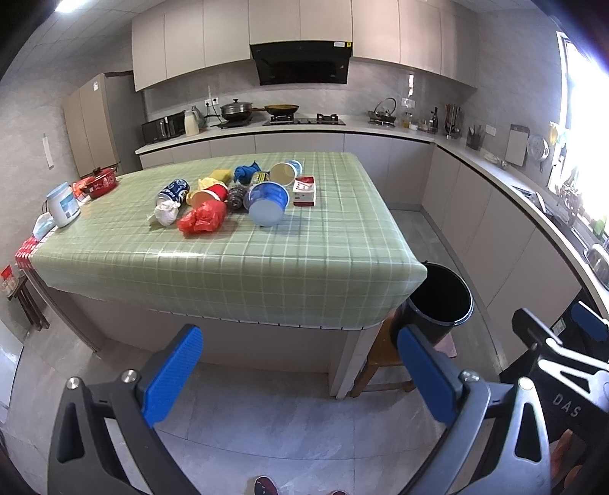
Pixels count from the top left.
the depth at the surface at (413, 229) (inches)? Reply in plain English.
The surface at (413, 229) sits 75.8 in from the camera.
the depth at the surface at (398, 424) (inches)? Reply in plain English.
The surface at (398, 424) sits 31.9 in from the camera.
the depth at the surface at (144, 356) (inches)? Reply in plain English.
The surface at (144, 356) sits 42.5 in from the camera.
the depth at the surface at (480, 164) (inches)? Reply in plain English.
The surface at (480, 164) sits 45.1 in from the camera.
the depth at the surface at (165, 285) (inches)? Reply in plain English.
The surface at (165, 285) sits 16.2 in from the camera.
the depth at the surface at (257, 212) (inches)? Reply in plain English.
The surface at (257, 212) sits 17.0 in from the camera.
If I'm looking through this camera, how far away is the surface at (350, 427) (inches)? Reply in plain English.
The surface at (350, 427) lies at roughly 32.9 in from the camera.
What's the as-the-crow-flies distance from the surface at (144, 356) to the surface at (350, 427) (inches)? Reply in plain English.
The straight-line distance between the surface at (144, 356) and the surface at (350, 427) is 46.8 in.
